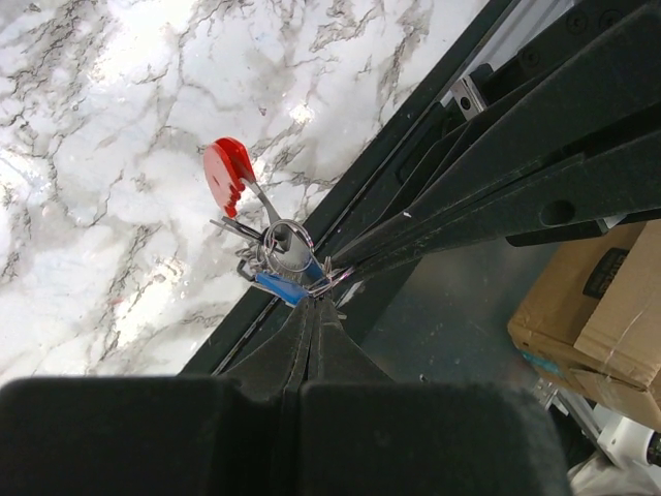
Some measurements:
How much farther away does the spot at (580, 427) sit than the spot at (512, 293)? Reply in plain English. Around 16.4 cm, I think.
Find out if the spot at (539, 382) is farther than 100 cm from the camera No
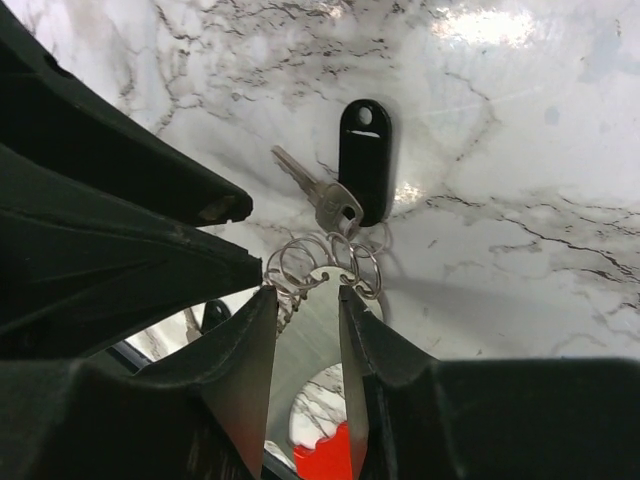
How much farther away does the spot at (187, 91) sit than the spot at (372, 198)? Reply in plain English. Around 4.3 cm, I think.
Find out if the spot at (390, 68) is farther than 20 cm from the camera No
